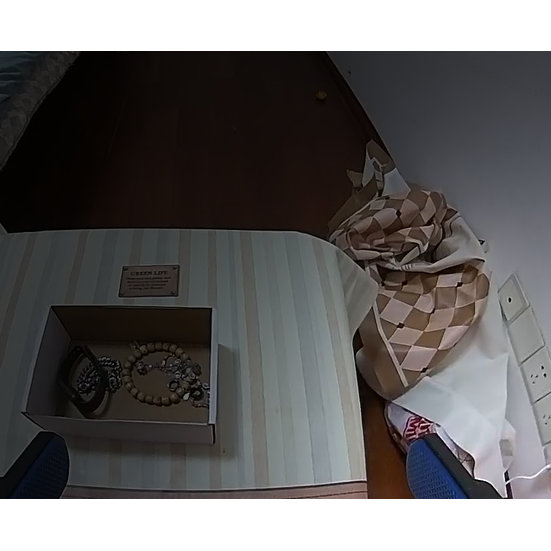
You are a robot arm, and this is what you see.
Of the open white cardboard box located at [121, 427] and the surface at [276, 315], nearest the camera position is the open white cardboard box located at [121, 427].
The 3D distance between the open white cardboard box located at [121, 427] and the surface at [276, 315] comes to 226 millimeters.
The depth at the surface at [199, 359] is 436 millimeters.
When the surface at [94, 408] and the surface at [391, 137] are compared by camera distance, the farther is the surface at [391, 137].
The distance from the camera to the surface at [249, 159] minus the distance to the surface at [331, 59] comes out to -507 millimeters.
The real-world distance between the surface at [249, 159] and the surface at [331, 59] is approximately 966 millimeters.
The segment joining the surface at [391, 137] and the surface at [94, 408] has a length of 1317 millimeters.
